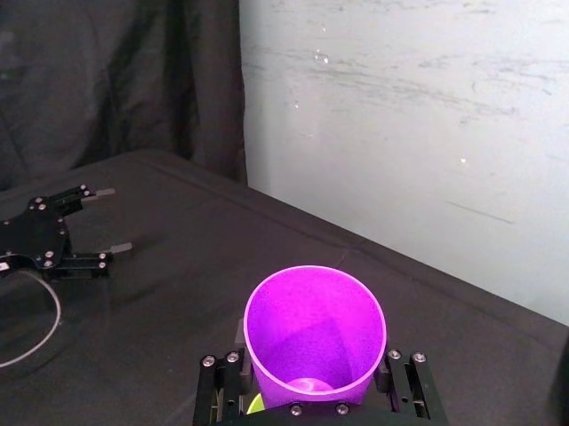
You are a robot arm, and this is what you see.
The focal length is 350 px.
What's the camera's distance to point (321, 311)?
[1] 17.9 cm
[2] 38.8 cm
[1]
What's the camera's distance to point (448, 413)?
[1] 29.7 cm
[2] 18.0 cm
[1]
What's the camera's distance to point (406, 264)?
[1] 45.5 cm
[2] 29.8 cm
[1]
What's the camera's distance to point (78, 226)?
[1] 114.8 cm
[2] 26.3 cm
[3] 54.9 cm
[3]
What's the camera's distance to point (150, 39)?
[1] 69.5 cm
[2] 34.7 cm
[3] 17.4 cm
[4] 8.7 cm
[1]
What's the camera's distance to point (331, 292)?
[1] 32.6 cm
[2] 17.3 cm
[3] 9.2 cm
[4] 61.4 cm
[2]
